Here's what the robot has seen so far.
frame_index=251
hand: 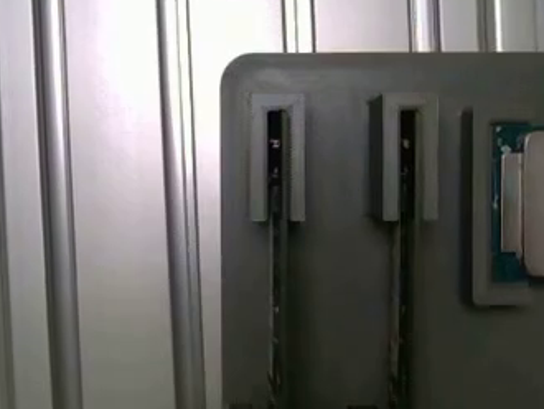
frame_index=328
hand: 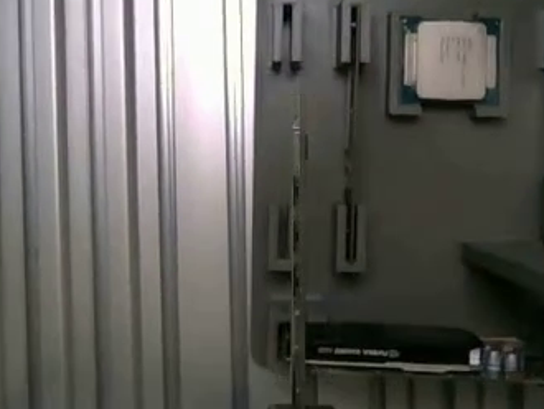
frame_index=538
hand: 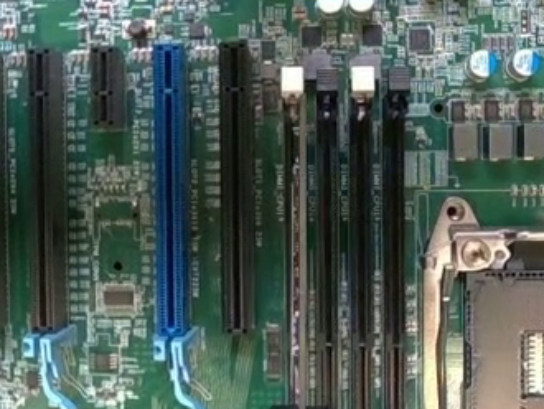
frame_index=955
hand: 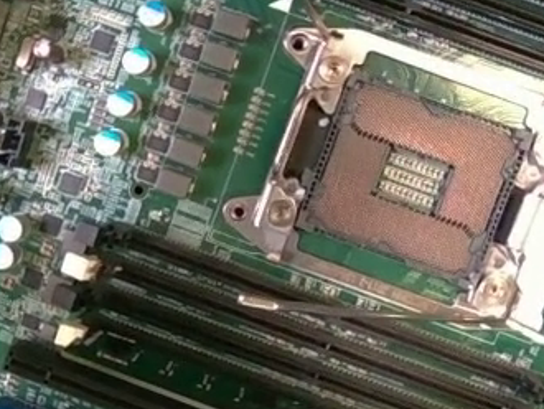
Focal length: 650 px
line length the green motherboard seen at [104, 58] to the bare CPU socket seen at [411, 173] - 104 mm
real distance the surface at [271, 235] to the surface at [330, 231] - 19 mm
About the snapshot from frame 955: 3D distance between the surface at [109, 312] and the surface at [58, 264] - 23 mm
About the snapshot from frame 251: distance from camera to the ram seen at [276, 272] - 195 mm
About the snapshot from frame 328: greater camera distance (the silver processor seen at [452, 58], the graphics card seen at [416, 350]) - The silver processor
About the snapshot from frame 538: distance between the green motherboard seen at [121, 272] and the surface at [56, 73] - 68 mm
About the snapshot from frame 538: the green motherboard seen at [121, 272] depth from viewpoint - 212 mm
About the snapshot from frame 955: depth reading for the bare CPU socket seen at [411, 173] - 205 mm
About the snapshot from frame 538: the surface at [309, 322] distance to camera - 206 mm
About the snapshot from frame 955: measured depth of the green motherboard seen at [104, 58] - 203 mm
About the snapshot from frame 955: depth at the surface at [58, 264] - 209 mm
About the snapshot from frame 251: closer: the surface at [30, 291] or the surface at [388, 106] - The surface at [388, 106]
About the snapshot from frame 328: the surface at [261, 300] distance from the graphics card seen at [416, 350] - 102 mm
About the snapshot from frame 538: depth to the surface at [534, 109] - 202 mm
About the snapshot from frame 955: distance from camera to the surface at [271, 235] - 206 mm
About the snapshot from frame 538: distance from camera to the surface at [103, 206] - 211 mm
